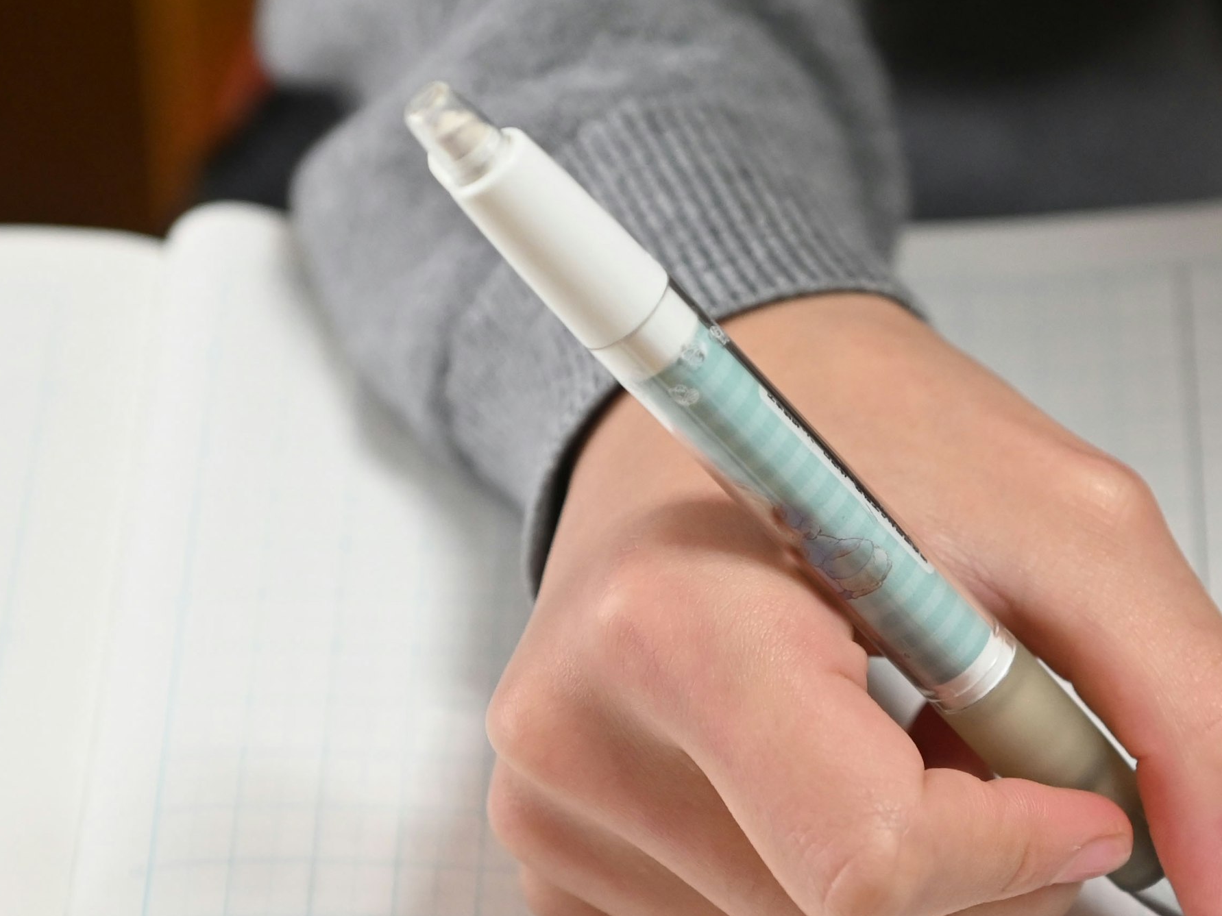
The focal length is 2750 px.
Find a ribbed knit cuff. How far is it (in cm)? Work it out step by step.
Pixel: (704, 246)
Endpoints: (457, 447), (831, 146)
Apparent size = √((831 - 457)² + (447 - 146)²) = 480 px
True size ≈ 6.3 cm
Depth = focal length · true size / apparent size = 2750 · 6.3 / 480 = 36.1 cm
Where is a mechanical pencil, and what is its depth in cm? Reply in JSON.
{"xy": [778, 468], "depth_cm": 29.2}
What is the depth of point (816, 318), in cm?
34.6
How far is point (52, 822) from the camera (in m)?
0.353
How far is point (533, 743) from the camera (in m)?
0.312
